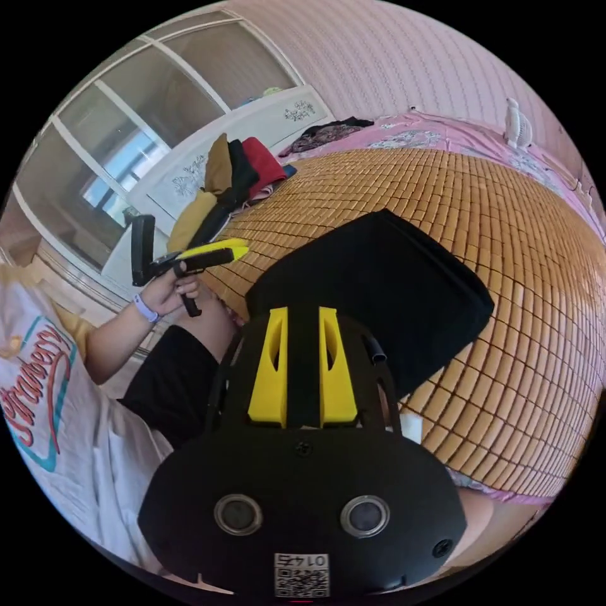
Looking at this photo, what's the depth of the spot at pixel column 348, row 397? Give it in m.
0.063m
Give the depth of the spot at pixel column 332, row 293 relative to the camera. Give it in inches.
10.8in
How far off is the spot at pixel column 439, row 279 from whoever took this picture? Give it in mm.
205mm
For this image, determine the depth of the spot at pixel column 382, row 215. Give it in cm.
31.0cm
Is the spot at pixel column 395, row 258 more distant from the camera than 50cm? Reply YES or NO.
NO
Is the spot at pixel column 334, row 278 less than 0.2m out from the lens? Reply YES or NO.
NO
